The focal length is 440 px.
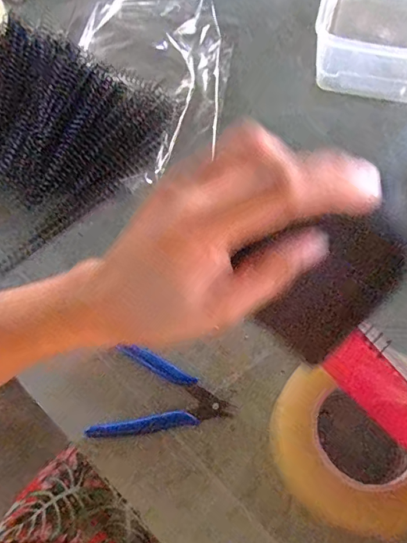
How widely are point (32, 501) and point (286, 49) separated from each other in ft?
2.056

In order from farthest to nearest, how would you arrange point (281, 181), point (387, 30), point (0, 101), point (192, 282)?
point (387, 30)
point (0, 101)
point (192, 282)
point (281, 181)

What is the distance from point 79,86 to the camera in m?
0.496

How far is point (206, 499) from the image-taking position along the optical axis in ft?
1.083

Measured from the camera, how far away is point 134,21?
59.7cm

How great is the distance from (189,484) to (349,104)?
45.4cm

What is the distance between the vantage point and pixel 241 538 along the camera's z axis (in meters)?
0.316

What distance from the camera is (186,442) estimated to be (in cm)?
34.6

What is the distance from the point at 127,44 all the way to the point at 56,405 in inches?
18.36

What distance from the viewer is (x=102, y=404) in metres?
0.369

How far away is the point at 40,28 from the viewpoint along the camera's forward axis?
502 mm

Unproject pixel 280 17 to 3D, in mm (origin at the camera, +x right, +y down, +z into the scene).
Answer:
(102, -331, 616)

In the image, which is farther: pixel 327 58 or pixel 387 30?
pixel 387 30

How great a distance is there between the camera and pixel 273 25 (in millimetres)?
609

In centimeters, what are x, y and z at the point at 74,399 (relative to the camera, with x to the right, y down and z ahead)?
(-11.1, 11.2, 36.8)

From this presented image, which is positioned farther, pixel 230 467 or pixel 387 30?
pixel 387 30

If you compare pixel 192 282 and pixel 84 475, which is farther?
pixel 84 475

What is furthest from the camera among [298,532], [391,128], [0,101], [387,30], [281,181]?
[387,30]

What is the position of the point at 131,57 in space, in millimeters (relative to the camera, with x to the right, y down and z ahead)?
(-92, -269, 592)

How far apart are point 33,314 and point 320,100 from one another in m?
0.446

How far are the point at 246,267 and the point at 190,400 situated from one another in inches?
7.93

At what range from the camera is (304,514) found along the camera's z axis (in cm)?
31.6

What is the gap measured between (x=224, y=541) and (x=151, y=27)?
1.939 ft
